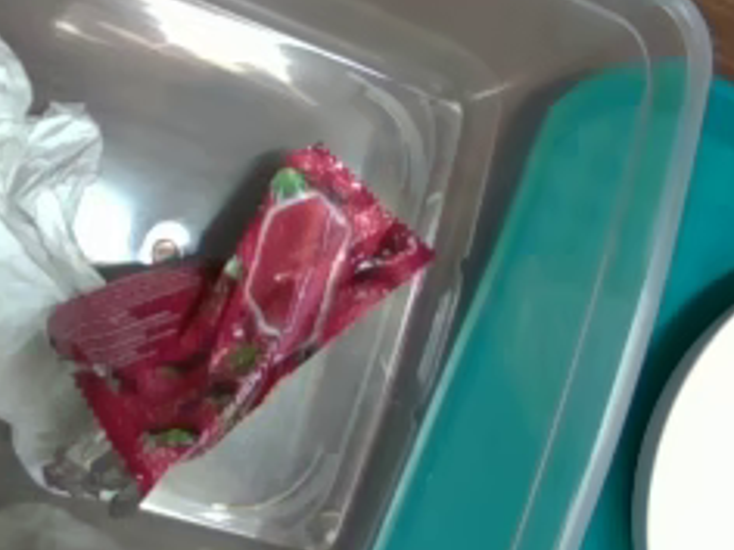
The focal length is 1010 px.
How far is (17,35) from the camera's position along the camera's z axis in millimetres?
304

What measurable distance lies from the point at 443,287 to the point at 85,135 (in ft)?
0.430

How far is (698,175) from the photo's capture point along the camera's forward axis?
0.402 metres

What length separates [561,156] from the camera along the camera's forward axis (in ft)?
1.195

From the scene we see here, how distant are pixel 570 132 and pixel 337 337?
10.7 cm

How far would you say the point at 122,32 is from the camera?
31.7 centimetres

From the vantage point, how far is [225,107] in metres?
0.330

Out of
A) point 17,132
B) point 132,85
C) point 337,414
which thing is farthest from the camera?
point 337,414

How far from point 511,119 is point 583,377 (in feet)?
0.410

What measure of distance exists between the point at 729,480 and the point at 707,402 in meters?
0.030

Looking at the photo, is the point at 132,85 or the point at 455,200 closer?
the point at 132,85

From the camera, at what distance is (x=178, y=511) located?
321 millimetres

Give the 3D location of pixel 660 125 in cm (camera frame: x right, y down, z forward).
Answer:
(7.0, -3.6, 27.1)

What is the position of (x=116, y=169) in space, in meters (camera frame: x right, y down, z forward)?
(-0.080, -0.034, 0.316)

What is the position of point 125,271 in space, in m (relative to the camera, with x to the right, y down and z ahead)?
(-0.077, -0.001, 0.317)

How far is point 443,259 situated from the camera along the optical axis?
0.355 meters

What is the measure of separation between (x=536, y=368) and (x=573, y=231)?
0.041m

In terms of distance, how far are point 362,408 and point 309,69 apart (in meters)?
0.114

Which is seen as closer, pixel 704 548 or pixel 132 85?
pixel 132 85

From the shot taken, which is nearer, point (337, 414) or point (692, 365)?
point (337, 414)

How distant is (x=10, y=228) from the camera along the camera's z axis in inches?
9.96

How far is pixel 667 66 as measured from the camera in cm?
26.9

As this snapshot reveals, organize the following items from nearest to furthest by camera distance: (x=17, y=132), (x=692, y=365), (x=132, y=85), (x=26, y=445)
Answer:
(x=17, y=132) → (x=26, y=445) → (x=132, y=85) → (x=692, y=365)
